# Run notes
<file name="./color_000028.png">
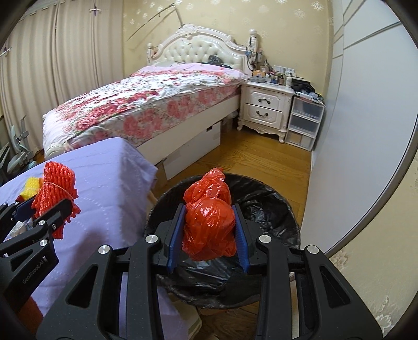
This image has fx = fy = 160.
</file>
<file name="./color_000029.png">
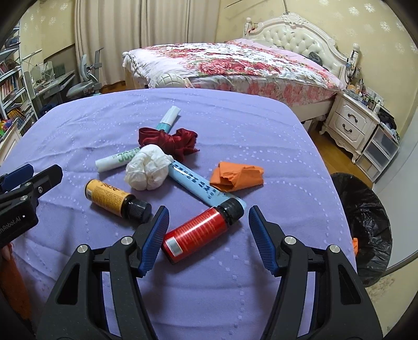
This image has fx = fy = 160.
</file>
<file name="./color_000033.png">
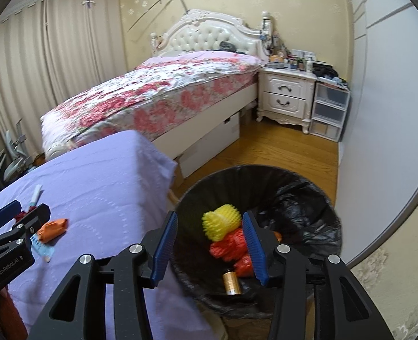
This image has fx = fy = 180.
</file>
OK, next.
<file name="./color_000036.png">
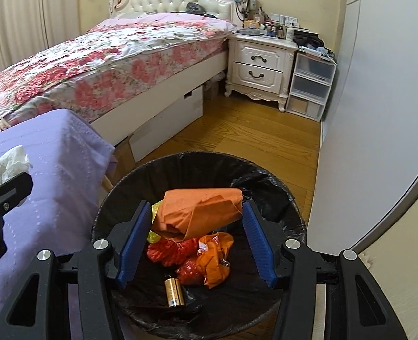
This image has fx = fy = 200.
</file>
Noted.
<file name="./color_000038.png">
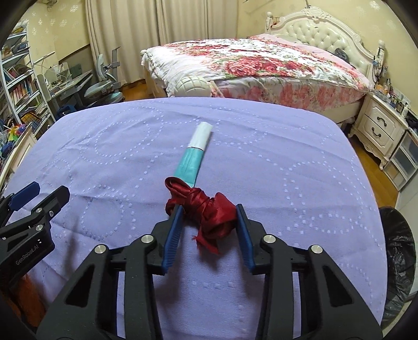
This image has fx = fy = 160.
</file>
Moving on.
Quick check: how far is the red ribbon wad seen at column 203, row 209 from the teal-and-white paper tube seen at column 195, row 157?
0.07 m
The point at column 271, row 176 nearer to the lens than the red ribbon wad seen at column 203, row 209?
nope
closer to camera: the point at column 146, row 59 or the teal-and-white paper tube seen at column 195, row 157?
the teal-and-white paper tube seen at column 195, row 157
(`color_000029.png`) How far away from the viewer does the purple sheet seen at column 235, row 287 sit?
0.10 m
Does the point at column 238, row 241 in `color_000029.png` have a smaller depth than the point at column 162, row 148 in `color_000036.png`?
yep
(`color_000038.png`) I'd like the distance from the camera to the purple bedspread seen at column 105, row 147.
0.20 m
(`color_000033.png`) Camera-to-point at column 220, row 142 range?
1.29 m
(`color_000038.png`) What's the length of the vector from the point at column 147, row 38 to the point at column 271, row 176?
2.71 m
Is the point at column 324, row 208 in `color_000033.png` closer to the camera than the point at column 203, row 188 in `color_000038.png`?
nope
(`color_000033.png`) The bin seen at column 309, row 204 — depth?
0.28 m
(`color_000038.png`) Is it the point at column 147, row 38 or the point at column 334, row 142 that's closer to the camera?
the point at column 334, row 142
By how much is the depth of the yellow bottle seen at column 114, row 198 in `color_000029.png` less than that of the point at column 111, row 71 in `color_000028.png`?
2.04 m
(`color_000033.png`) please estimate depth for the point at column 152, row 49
2.25 m
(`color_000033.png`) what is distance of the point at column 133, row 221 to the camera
0.18 m
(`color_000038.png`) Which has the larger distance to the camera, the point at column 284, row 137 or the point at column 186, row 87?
the point at column 186, row 87
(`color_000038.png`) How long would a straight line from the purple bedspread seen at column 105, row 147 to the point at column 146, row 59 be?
1.33 m
